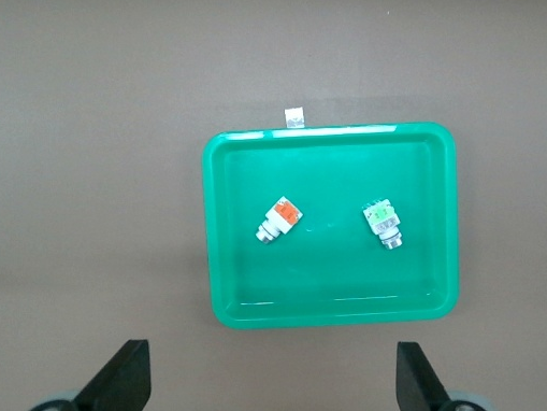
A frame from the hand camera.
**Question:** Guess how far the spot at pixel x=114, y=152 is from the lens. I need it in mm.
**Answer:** 586 millimetres

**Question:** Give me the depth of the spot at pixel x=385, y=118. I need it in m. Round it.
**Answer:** 0.56 metres

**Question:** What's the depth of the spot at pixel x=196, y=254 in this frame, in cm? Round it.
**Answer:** 59 centimetres

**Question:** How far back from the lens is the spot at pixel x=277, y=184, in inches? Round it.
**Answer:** 23 inches

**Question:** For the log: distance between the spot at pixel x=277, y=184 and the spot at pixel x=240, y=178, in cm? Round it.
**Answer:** 5 centimetres

